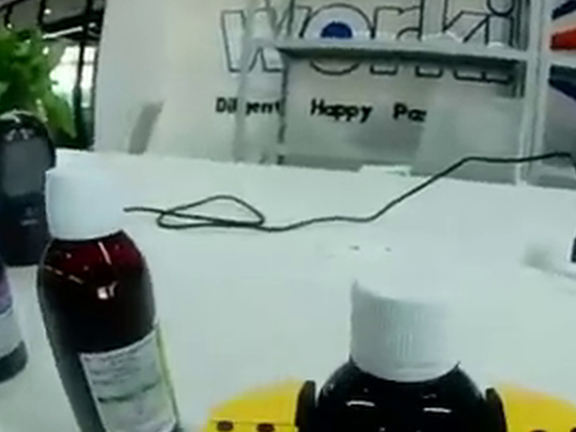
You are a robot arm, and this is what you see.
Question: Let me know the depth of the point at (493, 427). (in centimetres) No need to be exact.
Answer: Looks like 8 cm.

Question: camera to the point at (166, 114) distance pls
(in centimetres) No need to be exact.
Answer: About 305 cm.

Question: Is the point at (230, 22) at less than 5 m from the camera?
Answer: Yes

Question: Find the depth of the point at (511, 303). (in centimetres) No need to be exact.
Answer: It's about 29 cm away.

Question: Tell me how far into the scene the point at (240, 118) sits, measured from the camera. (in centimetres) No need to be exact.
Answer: Maybe 226 cm.

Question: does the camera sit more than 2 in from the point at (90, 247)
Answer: Yes

